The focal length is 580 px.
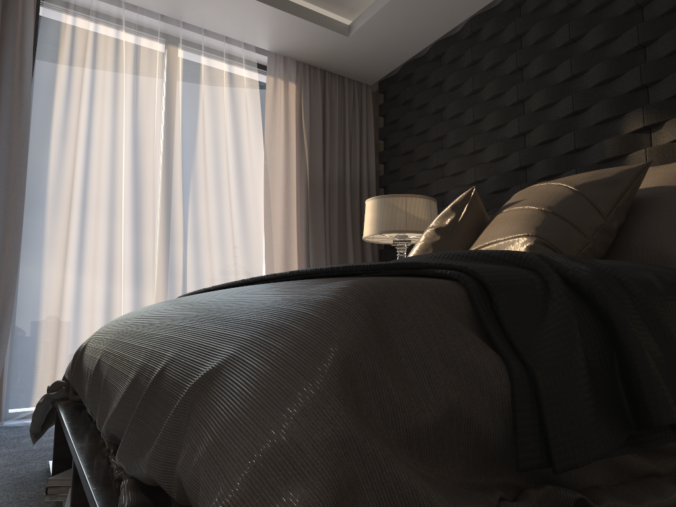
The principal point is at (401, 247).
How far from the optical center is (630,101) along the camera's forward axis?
2.76 m

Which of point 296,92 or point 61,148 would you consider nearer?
point 61,148

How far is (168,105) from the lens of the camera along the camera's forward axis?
12.3 feet

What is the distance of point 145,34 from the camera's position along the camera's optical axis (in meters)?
3.69

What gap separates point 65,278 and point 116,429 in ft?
8.96

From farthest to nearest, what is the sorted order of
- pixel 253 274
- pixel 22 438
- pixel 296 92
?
1. pixel 296 92
2. pixel 253 274
3. pixel 22 438

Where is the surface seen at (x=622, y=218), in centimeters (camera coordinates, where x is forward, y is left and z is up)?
(186, -71, 9)

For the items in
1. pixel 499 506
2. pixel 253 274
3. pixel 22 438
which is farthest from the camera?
pixel 253 274

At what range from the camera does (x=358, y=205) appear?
4.63 meters

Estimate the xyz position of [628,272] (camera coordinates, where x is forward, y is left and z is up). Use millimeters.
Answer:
(992, -388, -42)

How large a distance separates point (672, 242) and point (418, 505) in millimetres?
1461

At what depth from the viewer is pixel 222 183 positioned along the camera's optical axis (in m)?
3.93

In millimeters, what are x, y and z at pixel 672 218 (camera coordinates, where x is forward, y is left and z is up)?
(1777, -828, 90)

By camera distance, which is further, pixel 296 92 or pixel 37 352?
pixel 296 92

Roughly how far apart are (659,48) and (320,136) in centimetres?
254

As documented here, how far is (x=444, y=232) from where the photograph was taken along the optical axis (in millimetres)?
2135

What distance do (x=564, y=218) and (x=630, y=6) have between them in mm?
1552

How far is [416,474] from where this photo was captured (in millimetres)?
550

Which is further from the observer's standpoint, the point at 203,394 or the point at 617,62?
the point at 617,62

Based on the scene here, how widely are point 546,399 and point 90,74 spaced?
3689 millimetres

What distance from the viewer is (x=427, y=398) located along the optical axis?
2.01ft

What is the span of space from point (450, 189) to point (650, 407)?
128 inches

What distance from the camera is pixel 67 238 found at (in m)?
3.27
